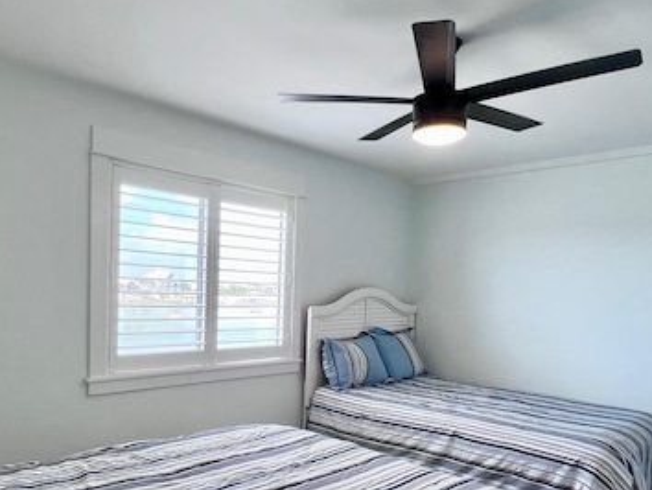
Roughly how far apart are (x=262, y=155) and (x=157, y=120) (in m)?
0.80

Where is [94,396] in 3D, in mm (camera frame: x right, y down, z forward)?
(-1222, 799, 2476)

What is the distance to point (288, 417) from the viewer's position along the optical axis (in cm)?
357

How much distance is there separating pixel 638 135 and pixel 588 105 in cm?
78

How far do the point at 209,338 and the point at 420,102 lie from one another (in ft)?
5.80

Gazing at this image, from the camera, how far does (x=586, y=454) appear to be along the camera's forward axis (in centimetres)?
250

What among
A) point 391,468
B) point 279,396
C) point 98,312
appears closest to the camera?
point 391,468

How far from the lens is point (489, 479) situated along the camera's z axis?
264 centimetres

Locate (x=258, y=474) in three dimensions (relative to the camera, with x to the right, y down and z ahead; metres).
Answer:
(-0.25, 0.85, 1.78)

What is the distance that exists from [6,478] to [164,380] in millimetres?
1266

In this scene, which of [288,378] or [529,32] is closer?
[529,32]

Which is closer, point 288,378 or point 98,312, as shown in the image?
point 98,312

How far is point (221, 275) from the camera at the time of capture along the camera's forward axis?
3156 mm

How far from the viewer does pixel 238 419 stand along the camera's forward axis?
127 inches

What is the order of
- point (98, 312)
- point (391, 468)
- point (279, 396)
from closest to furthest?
1. point (391, 468)
2. point (98, 312)
3. point (279, 396)

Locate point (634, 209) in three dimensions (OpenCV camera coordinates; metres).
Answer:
(2.03, -0.20, 3.89)

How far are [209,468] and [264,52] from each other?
5.67 feet

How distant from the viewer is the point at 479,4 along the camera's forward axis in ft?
6.64

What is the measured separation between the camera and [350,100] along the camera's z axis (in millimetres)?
2142

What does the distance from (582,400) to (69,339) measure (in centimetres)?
351

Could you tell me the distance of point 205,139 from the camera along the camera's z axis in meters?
3.12

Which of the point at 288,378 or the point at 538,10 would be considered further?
the point at 288,378

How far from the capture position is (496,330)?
170 inches
